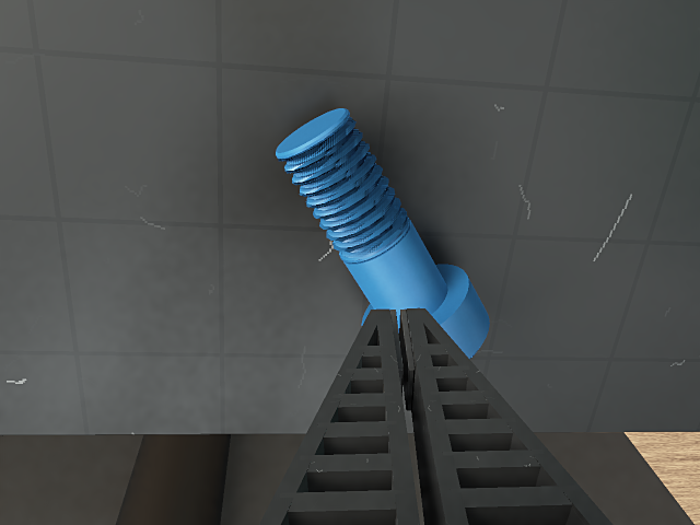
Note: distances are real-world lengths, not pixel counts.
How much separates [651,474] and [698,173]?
59.1cm

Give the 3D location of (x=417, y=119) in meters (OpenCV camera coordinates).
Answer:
(0.017, -0.036, 0.149)

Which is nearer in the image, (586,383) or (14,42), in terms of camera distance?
(14,42)

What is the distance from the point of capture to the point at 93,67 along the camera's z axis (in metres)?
0.14

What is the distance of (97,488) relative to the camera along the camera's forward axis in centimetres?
56.2

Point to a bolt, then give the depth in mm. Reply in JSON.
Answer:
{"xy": [377, 230], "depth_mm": 136}

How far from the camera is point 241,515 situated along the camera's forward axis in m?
0.55

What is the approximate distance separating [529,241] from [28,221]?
0.13m

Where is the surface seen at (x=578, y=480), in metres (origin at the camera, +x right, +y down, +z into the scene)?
(0.242, 0.232, 0.624)

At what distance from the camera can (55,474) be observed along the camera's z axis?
0.57 m

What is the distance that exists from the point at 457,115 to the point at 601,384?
104mm

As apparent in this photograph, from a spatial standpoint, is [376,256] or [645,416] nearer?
[376,256]

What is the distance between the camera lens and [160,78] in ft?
0.46

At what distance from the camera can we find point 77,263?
0.16 m

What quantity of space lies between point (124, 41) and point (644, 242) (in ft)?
0.49

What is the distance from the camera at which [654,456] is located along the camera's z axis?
1246 mm

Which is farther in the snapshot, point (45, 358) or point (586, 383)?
point (586, 383)

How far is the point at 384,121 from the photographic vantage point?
0.487ft
